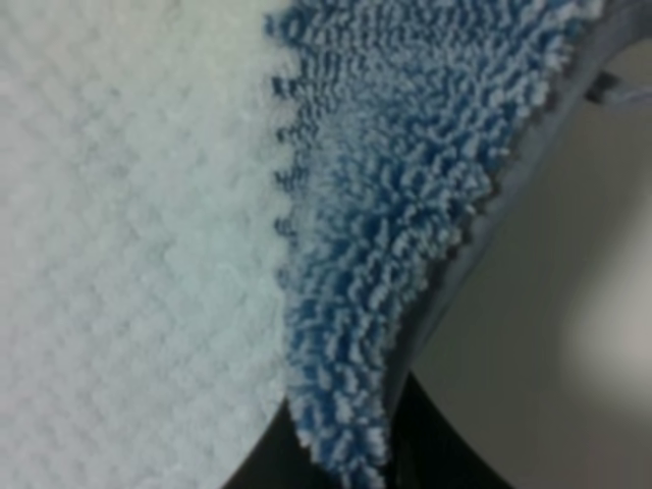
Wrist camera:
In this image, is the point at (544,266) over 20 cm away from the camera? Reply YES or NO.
NO
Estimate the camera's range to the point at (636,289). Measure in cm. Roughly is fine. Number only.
15
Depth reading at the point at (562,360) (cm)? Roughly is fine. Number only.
15
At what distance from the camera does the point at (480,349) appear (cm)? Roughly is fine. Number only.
16
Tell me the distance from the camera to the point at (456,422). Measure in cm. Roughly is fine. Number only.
16
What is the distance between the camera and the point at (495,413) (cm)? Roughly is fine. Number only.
16
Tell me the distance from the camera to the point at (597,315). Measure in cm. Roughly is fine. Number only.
15
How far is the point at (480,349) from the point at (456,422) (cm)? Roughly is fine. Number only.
2
